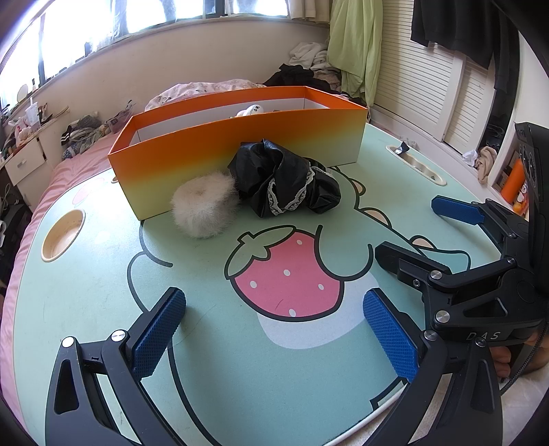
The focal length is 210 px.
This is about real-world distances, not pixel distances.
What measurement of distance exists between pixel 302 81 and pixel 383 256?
4.602ft

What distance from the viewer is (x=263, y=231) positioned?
6.15 inches

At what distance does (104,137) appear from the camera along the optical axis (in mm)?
890

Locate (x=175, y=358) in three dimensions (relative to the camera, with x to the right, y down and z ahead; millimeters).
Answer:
(-54, 71, 92)

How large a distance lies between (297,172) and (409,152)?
9.88 inches

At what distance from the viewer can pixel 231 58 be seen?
1.079 m

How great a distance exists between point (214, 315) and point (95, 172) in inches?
36.39

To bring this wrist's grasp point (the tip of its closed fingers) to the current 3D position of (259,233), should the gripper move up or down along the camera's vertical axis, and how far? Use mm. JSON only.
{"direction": "up", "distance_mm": 32}

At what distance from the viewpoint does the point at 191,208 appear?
13.4cm

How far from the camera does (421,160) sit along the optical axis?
9.99 inches

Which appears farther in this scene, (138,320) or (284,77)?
(284,77)

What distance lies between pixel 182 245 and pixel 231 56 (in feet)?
4.995

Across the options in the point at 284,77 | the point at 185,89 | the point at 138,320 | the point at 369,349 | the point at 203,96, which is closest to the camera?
the point at 138,320

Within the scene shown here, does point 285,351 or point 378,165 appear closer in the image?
point 285,351

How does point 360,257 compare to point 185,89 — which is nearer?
point 360,257

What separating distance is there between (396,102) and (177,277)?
1244 mm

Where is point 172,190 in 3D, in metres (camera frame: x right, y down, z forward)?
(-0.082, -0.032, 0.159)

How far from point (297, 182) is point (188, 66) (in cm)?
146.0

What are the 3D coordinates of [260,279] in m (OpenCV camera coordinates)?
(-0.008, 0.031, 0.130)

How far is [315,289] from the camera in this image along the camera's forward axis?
124 millimetres

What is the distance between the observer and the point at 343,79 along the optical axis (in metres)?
1.053

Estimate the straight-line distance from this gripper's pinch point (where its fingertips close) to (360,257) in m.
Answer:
0.064

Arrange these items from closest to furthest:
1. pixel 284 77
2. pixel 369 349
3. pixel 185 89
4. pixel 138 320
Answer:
1. pixel 138 320
2. pixel 369 349
3. pixel 185 89
4. pixel 284 77

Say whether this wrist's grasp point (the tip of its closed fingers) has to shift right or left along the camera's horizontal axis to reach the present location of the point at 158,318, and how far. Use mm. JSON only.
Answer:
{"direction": "left", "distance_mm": 51}

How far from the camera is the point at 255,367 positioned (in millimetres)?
92

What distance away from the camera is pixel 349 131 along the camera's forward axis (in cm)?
19.3

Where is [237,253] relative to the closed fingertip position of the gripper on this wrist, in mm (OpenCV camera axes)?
(-24, -18, 13)
